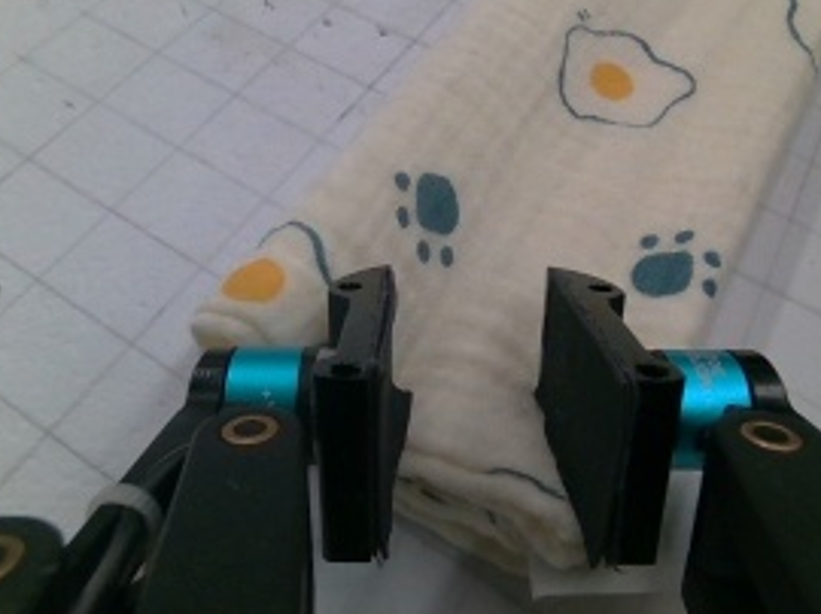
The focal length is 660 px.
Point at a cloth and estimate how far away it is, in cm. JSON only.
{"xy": [573, 147], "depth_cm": 13.6}
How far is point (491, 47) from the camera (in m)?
0.137
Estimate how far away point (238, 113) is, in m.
0.148
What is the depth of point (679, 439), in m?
0.076
